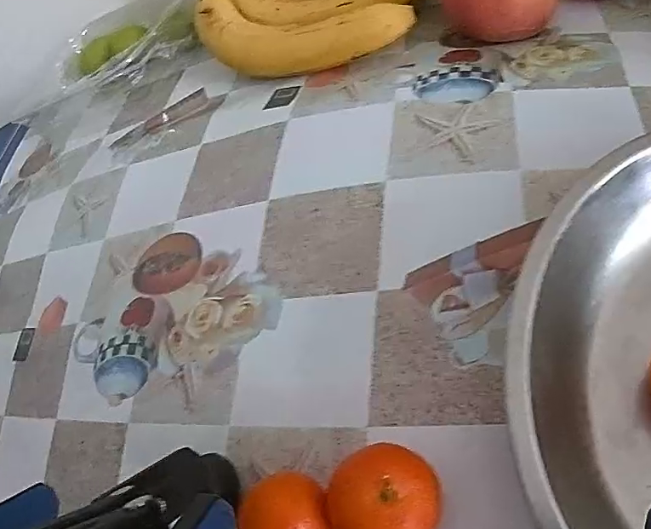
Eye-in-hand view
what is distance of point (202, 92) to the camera 39.7 centimeters
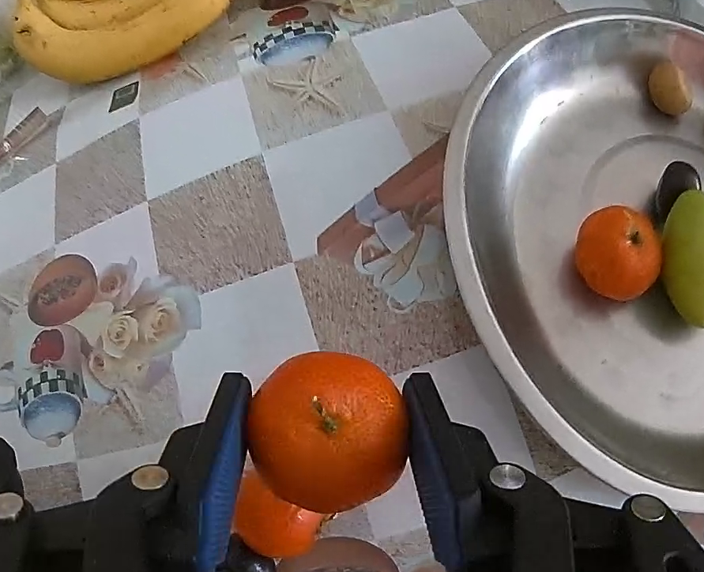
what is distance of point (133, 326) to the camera 21.7 centimeters
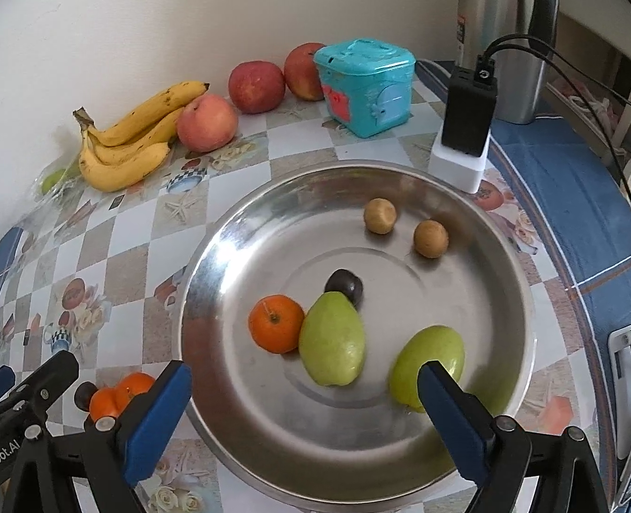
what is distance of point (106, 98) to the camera 32.2 centimeters
